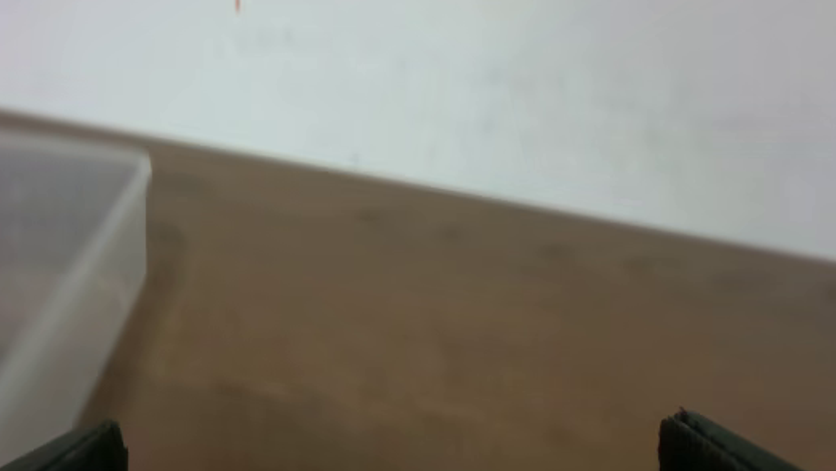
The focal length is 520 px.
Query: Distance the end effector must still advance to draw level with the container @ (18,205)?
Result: Roughly 28.9 cm
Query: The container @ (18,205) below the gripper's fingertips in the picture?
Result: No
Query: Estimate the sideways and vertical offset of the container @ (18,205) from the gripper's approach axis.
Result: Left: 29.1 cm and down: 6.3 cm
